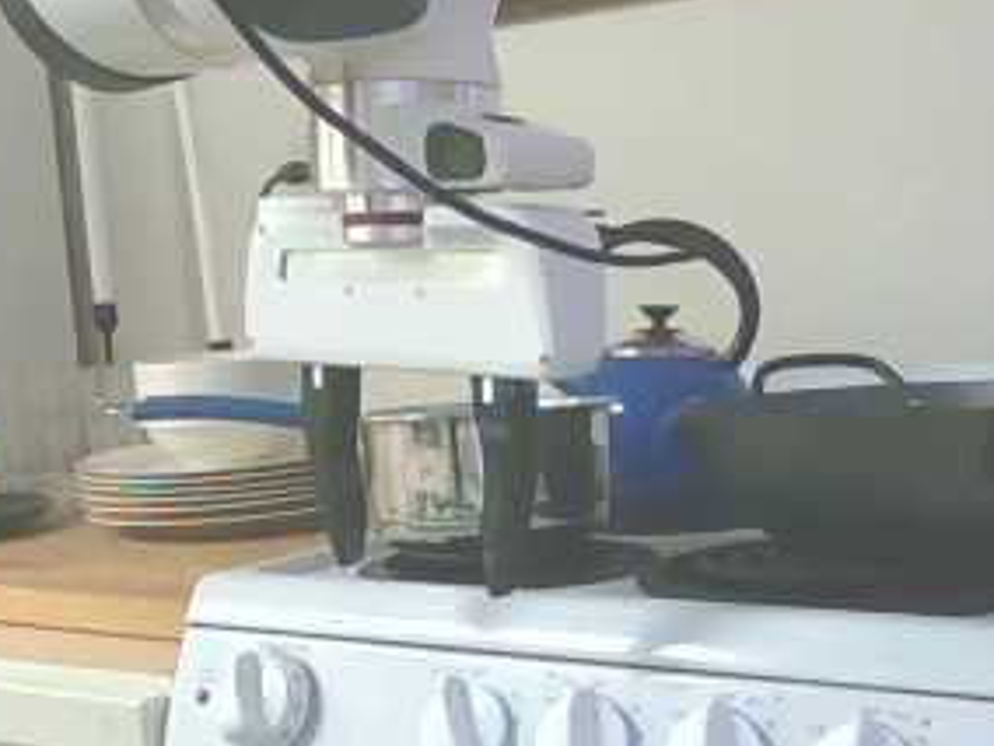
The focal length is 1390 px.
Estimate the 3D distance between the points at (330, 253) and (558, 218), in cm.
13.2
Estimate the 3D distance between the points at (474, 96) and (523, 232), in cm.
7.5
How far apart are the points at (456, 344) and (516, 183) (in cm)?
7.9
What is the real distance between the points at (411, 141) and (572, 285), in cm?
9.1
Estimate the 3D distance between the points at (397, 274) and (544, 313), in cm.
9.1
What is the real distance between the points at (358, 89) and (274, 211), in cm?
10.3
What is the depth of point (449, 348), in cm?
60.8
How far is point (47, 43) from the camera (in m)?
0.579
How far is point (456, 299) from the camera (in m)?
0.602
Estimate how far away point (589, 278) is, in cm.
58.5
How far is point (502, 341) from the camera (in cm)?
58.9
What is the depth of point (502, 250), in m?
0.586
